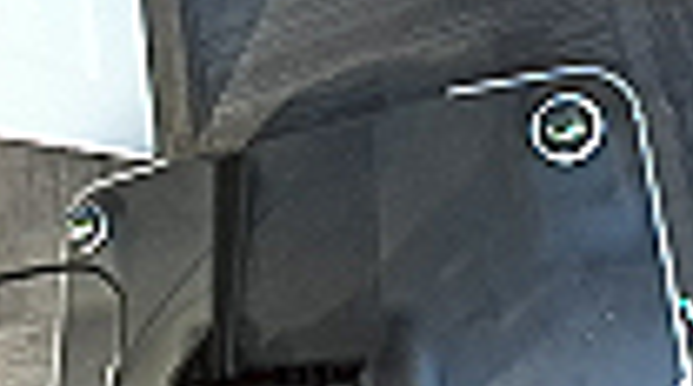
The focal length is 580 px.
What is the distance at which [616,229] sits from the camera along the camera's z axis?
1.352 feet

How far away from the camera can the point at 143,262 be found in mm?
649

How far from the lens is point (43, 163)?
112.4cm

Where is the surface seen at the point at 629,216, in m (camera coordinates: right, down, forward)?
(0.208, 0.017, 0.409)

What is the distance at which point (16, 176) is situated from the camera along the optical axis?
115.8 centimetres

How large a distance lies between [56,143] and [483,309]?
66.8 centimetres

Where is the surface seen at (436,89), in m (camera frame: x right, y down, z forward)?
(0.125, -0.142, 0.792)

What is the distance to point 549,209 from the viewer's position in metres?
0.440

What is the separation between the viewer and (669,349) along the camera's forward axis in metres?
0.380

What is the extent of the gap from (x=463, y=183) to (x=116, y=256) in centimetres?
40.7

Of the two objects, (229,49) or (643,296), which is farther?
(229,49)

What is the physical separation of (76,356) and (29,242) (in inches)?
21.45

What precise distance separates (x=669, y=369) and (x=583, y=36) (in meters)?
0.455

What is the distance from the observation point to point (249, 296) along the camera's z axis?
1.980 ft

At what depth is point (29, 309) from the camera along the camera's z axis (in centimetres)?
111.0

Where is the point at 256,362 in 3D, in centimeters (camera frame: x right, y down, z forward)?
(-8.6, 16.5, 57.6)

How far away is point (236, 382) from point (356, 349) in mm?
115

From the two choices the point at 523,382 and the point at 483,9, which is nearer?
the point at 523,382

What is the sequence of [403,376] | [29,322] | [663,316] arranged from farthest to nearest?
1. [29,322]
2. [403,376]
3. [663,316]

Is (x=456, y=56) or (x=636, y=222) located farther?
(x=456, y=56)

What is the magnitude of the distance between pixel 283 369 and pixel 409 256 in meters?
0.172

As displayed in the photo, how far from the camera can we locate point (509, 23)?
29.37 inches

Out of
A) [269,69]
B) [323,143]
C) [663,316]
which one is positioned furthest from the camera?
[269,69]
